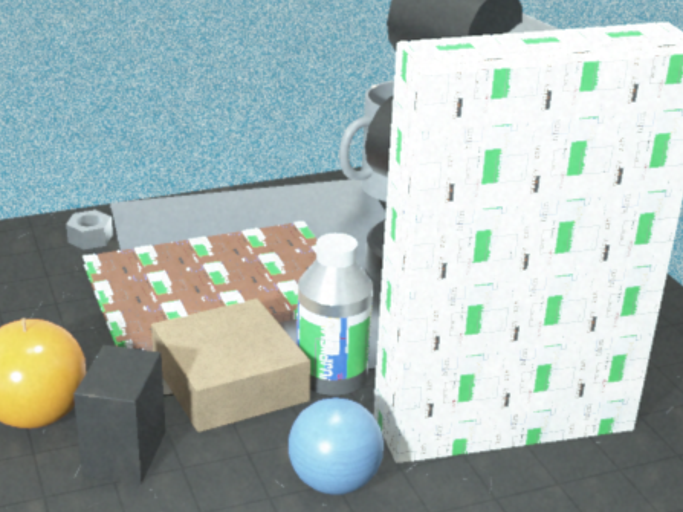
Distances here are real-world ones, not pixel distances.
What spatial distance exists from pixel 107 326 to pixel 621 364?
42.7 cm

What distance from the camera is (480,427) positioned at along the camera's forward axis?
848 mm

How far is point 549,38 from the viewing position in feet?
2.47

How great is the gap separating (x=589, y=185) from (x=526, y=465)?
21.7 centimetres

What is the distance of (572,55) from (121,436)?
1.286 feet

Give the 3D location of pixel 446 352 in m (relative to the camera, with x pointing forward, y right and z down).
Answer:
(0.805, 0.073, 0.067)

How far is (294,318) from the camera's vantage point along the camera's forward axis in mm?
1002

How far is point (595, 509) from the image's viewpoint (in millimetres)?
812

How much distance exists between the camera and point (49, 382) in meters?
0.82

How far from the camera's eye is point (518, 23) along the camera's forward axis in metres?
0.98

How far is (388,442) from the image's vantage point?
0.86m

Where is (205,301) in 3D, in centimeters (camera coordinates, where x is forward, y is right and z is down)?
(100.4, -11.9, 4.0)

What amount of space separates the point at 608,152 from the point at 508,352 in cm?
15.8

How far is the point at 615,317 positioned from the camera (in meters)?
0.83

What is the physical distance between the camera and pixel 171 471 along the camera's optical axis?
82.6 centimetres

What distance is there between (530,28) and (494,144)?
28.5cm

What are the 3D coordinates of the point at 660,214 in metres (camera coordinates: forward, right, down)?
(0.794, 0.215, -0.028)

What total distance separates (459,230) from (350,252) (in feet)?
0.43
